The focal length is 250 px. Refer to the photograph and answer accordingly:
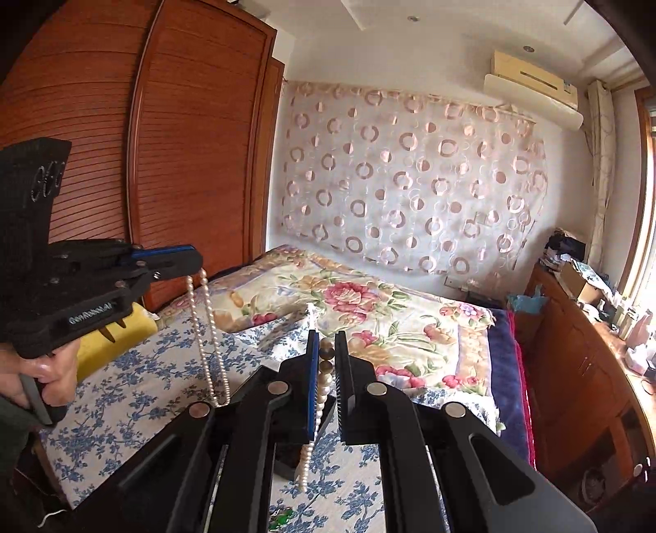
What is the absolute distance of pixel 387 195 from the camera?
1921 mm

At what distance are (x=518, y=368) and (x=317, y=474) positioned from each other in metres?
1.01

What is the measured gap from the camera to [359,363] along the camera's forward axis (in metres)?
0.10

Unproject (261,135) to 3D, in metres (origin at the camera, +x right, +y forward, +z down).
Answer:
(-0.363, 1.216, -0.785)

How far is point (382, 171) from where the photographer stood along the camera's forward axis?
73.40 inches

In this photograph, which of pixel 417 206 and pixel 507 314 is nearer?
pixel 507 314

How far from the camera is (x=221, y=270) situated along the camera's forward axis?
128.7cm

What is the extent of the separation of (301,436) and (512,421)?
927 mm

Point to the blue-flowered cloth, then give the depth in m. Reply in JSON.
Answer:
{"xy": [135, 390], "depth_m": 0.309}

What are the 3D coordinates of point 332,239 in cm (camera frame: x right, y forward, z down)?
(5.0, 225.1, -33.5)

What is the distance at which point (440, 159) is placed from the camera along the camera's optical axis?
5.390ft

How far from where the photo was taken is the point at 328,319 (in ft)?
3.47

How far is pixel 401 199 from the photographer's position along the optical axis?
6.206 feet

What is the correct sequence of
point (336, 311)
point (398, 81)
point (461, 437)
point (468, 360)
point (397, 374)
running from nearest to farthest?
point (461, 437) < point (397, 374) < point (468, 360) < point (336, 311) < point (398, 81)

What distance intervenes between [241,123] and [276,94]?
115.3cm

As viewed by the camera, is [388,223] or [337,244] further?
[337,244]

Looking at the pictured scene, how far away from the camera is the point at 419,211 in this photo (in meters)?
1.86

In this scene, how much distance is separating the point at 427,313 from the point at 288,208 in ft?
5.41
